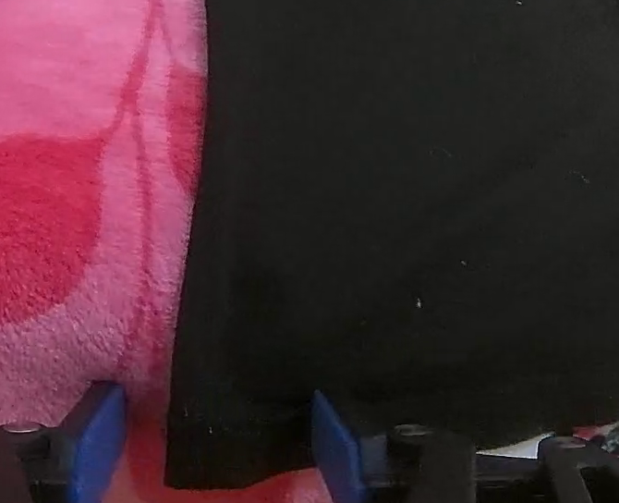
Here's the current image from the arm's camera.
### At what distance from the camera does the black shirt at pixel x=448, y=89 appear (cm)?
22.7

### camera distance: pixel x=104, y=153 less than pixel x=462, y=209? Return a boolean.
true

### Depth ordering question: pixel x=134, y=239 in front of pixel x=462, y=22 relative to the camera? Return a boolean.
true

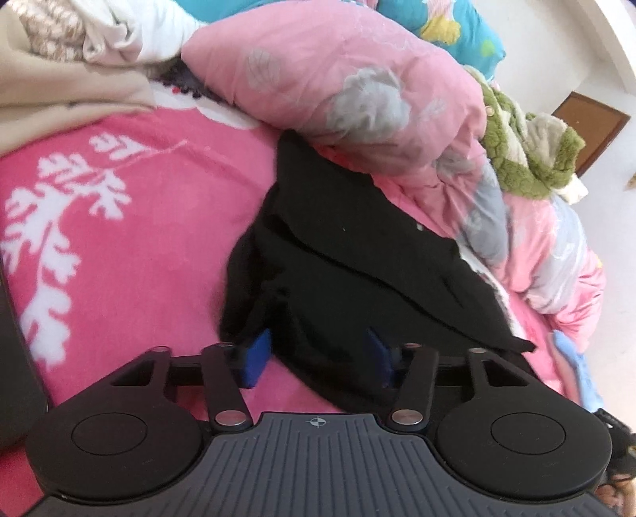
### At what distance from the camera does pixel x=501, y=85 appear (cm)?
190.0

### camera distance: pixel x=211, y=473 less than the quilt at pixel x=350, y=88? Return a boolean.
true

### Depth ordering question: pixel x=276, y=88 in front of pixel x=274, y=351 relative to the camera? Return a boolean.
false

